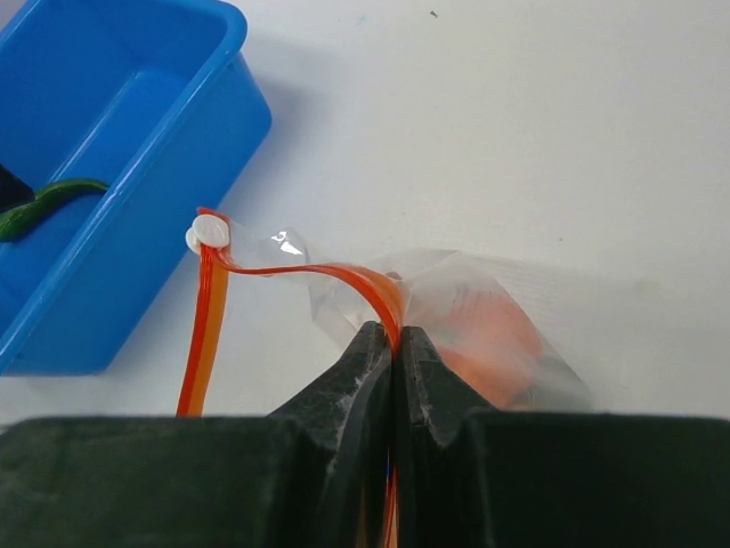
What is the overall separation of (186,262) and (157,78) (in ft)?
0.899

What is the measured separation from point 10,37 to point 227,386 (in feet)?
1.450

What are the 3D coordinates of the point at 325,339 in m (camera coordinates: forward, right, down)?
(0.444, -0.034, 0.058)

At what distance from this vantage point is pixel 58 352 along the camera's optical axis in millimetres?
441

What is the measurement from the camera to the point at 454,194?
44.4 centimetres

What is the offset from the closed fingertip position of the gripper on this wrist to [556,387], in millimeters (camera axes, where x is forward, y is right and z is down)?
(207, 134, 67)

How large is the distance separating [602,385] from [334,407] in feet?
1.069

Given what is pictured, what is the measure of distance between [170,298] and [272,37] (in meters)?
0.335

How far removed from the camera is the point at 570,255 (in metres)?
0.389

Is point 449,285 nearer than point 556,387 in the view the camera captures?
No

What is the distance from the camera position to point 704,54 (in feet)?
1.345

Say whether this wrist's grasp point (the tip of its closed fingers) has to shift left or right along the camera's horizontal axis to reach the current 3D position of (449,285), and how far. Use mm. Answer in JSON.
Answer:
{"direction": "right", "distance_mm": 64}

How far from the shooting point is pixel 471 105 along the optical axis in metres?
0.471

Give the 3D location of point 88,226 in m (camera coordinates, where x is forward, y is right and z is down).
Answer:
(0.406, -0.220, -0.038)

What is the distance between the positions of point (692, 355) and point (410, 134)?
12.28 inches

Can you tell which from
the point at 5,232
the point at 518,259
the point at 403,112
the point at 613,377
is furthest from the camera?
the point at 5,232

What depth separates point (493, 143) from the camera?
44.9cm

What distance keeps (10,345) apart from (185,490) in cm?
43.8

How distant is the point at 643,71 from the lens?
42.4 centimetres

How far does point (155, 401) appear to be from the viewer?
0.475 meters

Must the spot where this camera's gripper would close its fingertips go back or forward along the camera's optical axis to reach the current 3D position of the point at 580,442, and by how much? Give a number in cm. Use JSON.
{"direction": "back", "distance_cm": 11.7}

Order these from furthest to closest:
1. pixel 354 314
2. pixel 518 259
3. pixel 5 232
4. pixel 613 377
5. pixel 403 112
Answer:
1. pixel 5 232
2. pixel 403 112
3. pixel 354 314
4. pixel 518 259
5. pixel 613 377

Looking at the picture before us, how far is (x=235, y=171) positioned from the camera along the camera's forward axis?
0.528 metres

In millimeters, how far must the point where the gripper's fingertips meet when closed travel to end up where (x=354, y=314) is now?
293

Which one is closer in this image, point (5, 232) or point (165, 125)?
point (165, 125)

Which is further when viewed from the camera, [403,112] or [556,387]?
[403,112]

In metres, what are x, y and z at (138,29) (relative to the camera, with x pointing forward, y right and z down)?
(0.572, -0.256, -0.278)
